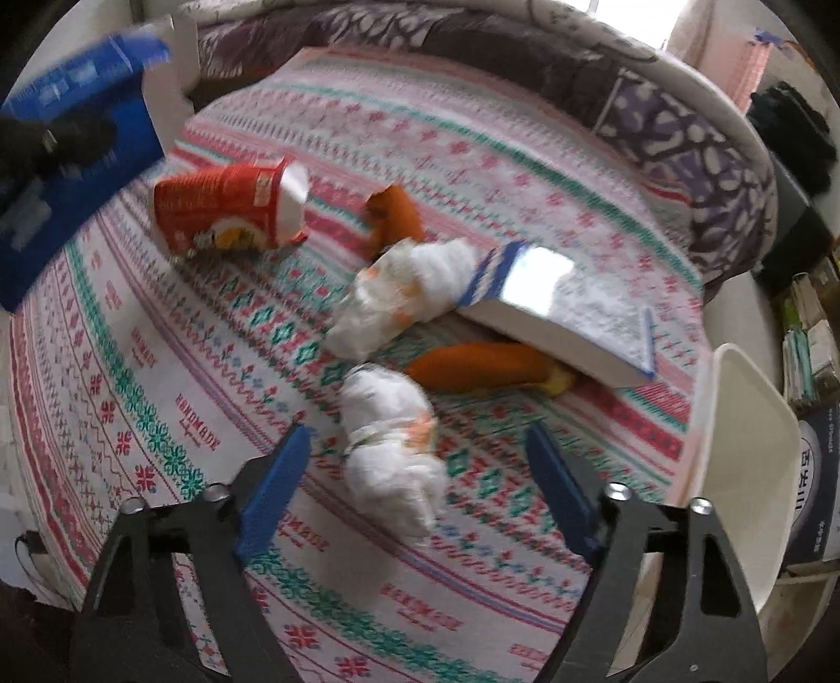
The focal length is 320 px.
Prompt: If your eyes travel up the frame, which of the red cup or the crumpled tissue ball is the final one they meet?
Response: The red cup.

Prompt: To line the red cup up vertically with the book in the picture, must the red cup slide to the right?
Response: Yes.

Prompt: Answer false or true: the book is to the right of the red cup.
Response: True.

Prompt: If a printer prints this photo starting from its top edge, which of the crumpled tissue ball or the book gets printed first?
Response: The book.

